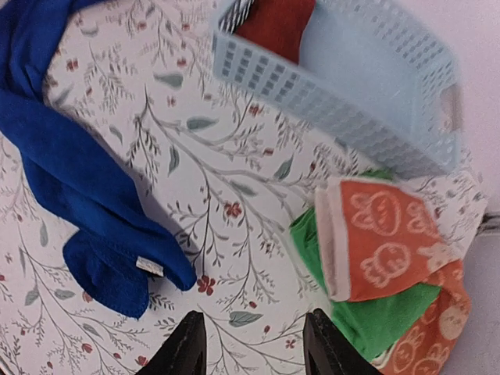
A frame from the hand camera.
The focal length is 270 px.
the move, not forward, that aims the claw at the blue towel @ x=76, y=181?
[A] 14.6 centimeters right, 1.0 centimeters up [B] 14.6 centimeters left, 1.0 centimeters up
B
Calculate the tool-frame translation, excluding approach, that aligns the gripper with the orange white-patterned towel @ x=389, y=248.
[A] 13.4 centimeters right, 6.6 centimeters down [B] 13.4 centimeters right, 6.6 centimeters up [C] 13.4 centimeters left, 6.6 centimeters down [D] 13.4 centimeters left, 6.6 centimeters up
A
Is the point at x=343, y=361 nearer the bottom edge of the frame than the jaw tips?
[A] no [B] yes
B
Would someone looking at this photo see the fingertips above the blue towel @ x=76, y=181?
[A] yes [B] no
B
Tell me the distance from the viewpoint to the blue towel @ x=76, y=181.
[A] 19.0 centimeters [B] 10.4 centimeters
A
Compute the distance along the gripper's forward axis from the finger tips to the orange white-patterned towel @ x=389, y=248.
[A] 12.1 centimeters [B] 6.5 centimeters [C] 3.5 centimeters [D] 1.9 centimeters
A
